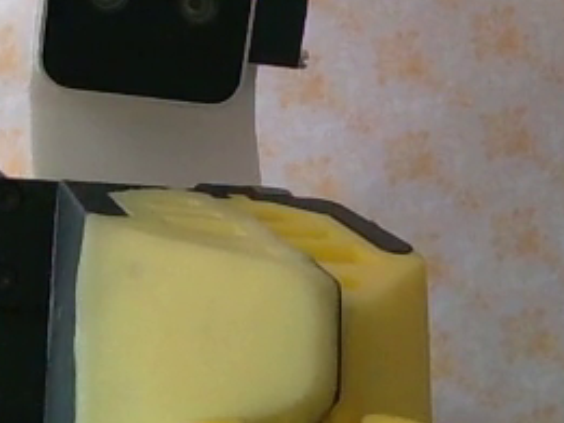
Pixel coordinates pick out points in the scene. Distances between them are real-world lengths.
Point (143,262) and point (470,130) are 28 inches apart.
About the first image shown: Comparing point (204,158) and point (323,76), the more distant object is point (323,76).
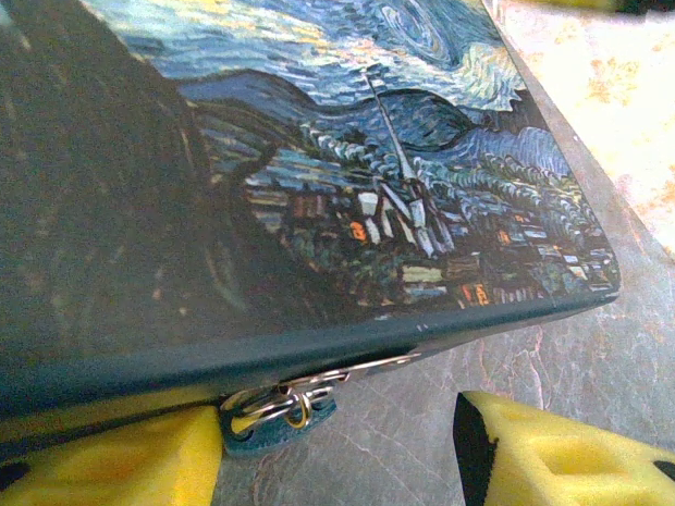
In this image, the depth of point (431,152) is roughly 3 inches.
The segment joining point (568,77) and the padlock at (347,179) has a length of 21 inches.
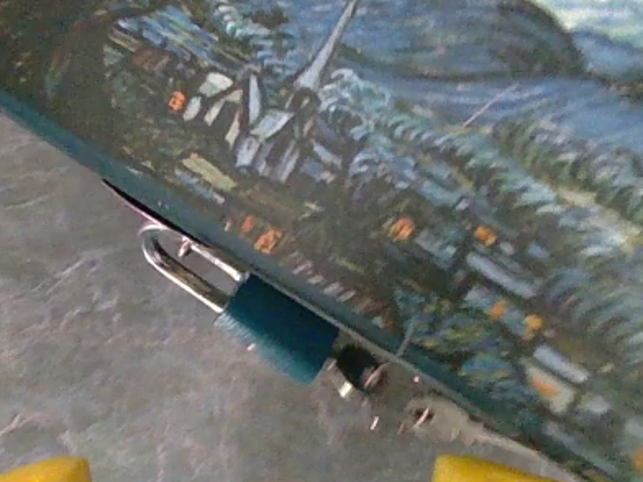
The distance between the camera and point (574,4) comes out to 3 inches.
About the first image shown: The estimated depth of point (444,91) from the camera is 31 inches.
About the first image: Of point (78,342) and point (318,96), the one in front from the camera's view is point (78,342).
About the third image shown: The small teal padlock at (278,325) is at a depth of 5 inches.
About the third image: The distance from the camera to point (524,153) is 3 inches.
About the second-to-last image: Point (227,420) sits 3 inches from the camera.
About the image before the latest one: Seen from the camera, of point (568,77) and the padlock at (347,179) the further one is point (568,77).
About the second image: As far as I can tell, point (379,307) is 2 inches from the camera.
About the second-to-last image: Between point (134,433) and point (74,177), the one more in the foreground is point (74,177).
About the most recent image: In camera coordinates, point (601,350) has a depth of 3 inches.
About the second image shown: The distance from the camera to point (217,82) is 2 inches.
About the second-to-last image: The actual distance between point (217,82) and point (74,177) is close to 1 inch.
